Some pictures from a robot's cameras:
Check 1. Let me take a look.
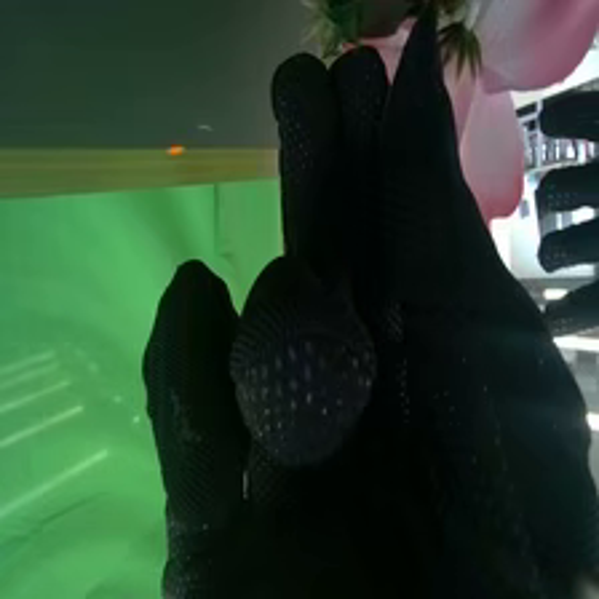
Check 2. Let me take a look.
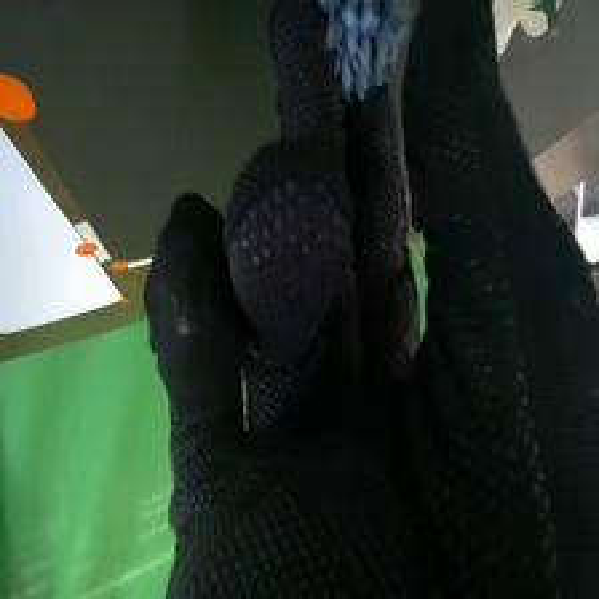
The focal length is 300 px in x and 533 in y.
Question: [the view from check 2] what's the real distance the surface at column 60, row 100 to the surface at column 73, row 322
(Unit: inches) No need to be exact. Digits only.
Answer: 7

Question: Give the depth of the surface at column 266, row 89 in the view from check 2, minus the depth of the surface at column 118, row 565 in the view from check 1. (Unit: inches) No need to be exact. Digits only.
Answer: -27

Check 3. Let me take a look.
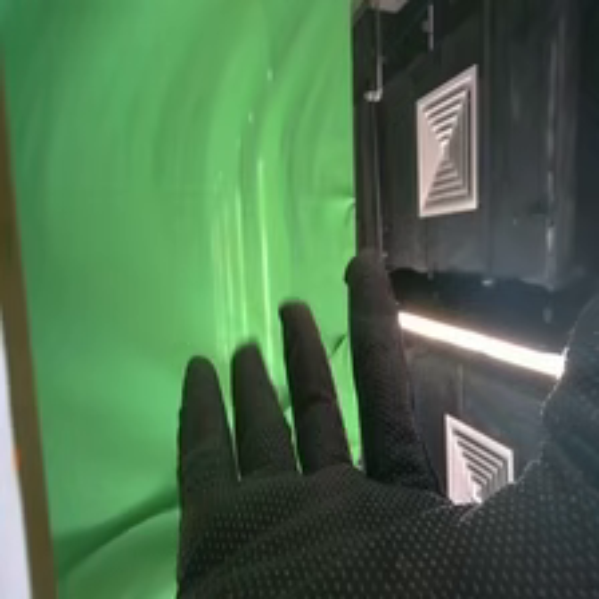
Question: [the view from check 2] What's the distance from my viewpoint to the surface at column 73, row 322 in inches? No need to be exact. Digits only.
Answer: 10

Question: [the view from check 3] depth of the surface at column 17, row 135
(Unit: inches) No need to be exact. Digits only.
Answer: 32

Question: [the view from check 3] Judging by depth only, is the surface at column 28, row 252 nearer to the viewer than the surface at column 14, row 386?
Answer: no

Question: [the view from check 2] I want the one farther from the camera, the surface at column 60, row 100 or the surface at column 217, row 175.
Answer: surface at column 217, row 175

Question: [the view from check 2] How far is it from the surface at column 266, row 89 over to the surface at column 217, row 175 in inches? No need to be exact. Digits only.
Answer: 2

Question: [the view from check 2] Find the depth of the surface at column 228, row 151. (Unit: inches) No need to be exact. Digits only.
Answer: 6

